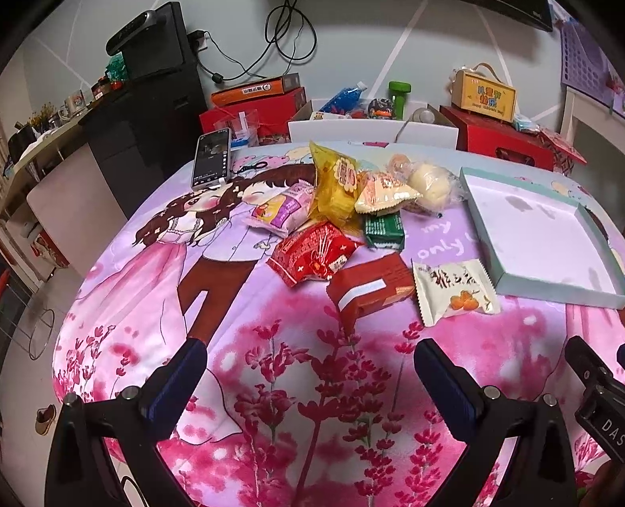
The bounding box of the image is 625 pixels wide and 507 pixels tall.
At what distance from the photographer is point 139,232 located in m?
0.333

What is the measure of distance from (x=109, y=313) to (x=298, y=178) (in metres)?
0.338

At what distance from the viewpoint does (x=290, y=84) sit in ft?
2.022

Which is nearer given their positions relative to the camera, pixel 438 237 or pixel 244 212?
pixel 438 237

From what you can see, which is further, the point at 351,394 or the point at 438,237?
the point at 438,237

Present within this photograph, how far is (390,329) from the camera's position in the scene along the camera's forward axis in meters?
0.188

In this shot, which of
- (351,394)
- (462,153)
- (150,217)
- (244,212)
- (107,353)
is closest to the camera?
(351,394)

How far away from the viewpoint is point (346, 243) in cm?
21.6

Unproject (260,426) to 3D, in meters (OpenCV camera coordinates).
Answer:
(-0.037, 0.123, 0.141)

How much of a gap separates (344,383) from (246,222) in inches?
9.04

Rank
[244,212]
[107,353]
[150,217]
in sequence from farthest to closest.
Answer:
[150,217] → [244,212] → [107,353]

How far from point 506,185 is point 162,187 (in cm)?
65.7

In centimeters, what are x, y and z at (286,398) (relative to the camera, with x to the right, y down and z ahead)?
(-1.9, 10.6, 15.6)

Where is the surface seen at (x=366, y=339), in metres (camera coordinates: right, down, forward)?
(0.044, 0.068, 0.184)

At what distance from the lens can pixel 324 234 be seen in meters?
0.225

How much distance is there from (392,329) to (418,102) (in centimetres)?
80.9

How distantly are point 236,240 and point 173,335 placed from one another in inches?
5.36

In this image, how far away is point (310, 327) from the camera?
0.646ft

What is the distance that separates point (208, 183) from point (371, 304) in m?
0.359

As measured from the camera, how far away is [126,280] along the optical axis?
26.4 cm

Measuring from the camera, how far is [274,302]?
21.9 centimetres

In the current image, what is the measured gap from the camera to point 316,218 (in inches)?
10.10

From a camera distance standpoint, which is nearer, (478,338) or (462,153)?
(478,338)
